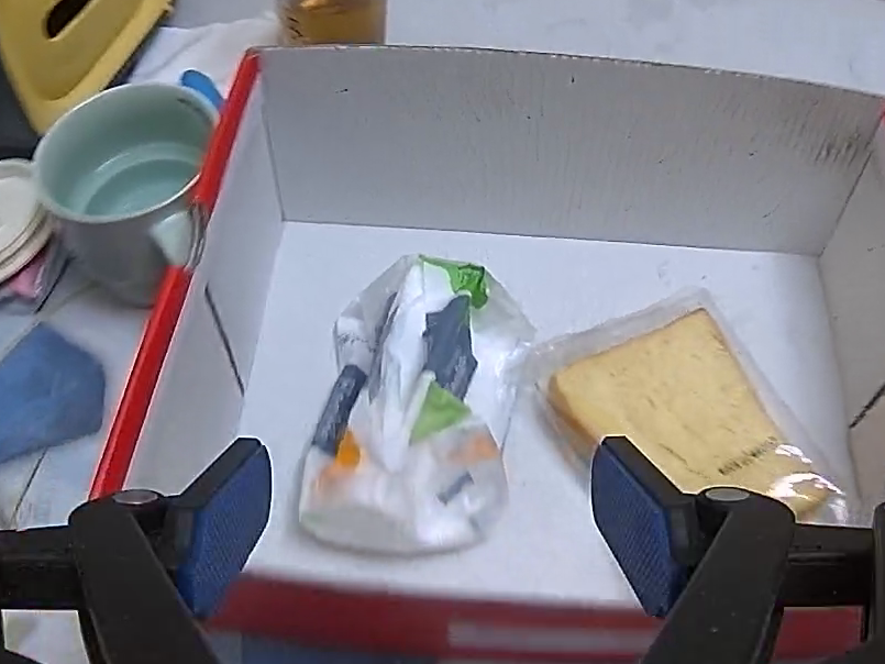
Want the white box at pixel (603, 184) closer to the image centre? Push it from which side, left or right?
Answer: Right
If I poke the white box at pixel (603, 184) on its left side, will it slide toward the centre of the photo?
Answer: No
